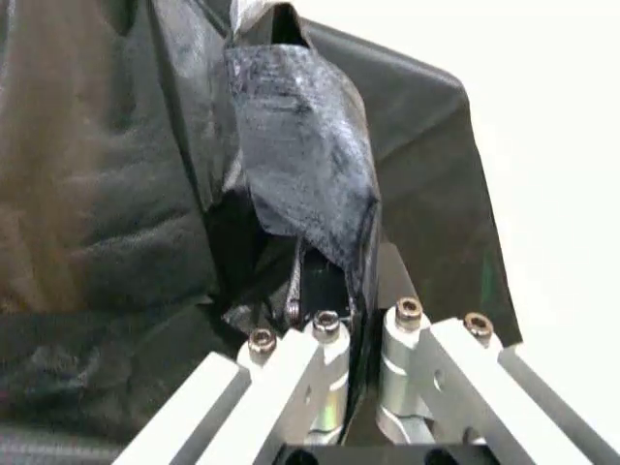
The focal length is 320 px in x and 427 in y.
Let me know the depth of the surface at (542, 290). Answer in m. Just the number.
0.245

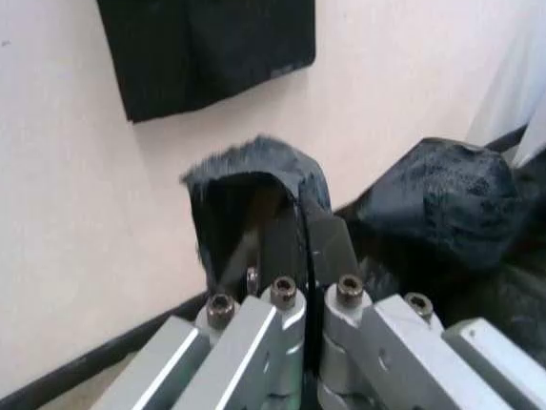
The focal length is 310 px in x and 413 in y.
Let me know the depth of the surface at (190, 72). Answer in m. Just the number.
0.404

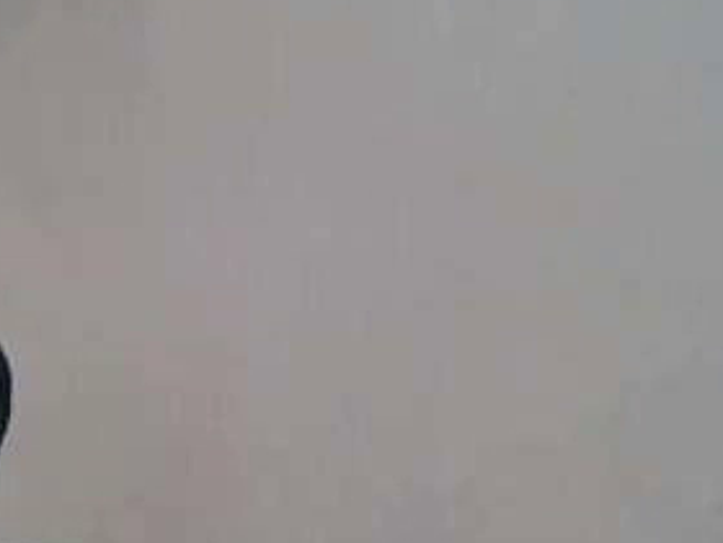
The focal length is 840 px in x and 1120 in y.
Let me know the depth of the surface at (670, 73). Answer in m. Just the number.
0.459

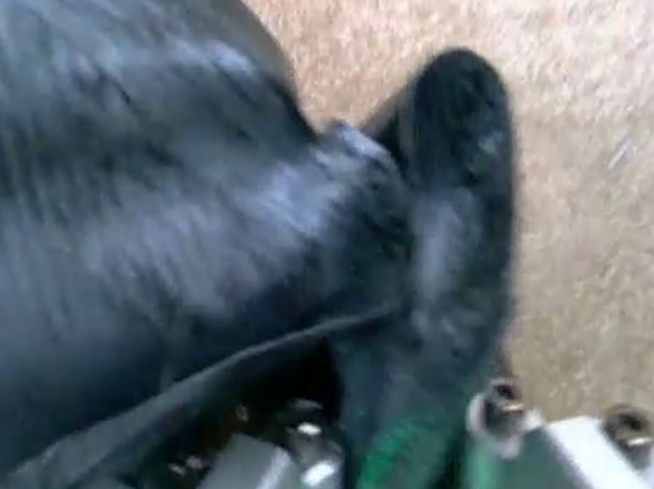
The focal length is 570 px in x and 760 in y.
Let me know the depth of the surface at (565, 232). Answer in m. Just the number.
0.305

